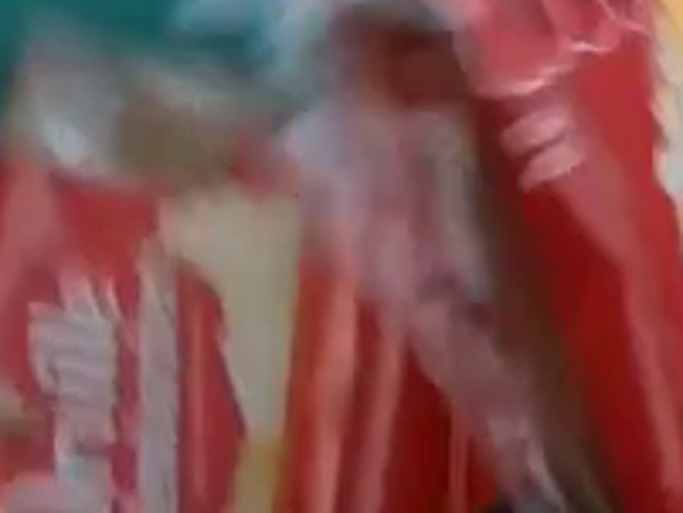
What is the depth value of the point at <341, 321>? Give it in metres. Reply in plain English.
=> Somewhere near 0.205 meters.
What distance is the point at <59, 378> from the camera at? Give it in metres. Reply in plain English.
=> 0.212 meters.
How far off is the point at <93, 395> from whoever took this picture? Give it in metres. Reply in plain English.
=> It's 0.213 meters away.
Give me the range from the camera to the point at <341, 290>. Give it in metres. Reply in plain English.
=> About 0.208 meters from the camera.
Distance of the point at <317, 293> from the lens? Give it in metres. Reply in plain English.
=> Somewhere near 0.215 meters.
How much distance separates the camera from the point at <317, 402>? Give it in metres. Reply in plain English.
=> 0.199 meters from the camera.
